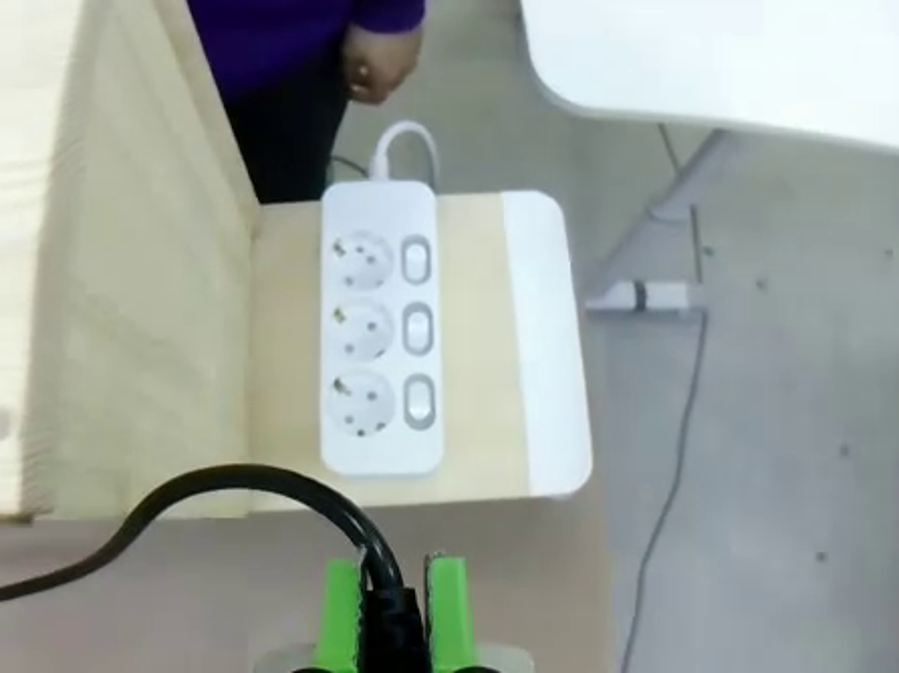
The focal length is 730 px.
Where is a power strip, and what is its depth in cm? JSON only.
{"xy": [379, 264], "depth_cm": 41.3}
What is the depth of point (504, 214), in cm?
46.0
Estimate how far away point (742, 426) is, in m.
1.406
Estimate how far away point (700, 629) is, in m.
1.345
